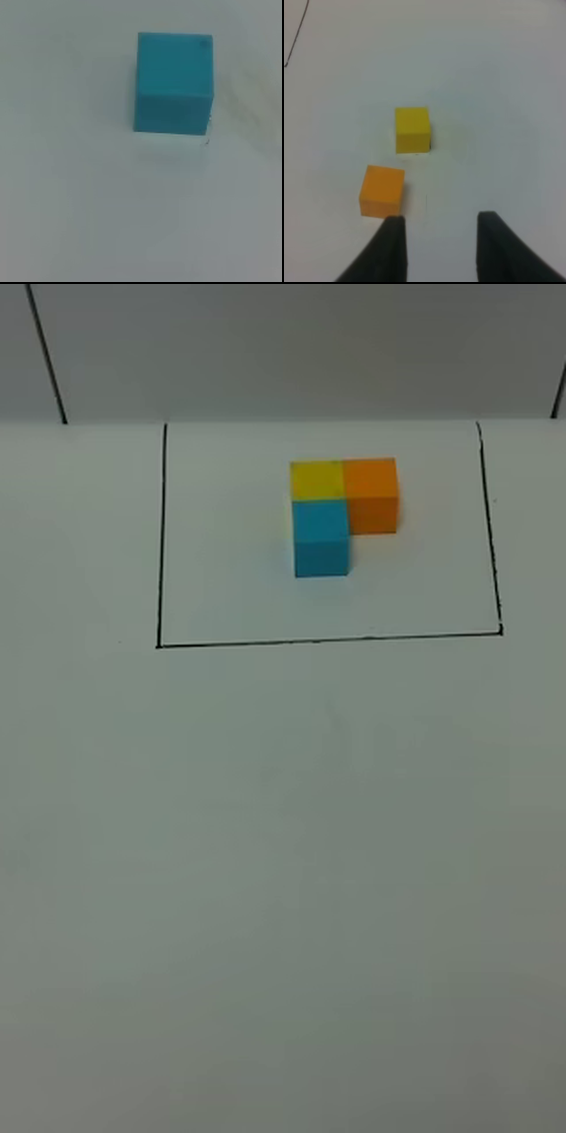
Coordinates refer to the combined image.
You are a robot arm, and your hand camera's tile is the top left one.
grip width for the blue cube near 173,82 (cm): 4.7
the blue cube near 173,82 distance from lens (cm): 36.5
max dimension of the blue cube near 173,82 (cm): 6.6
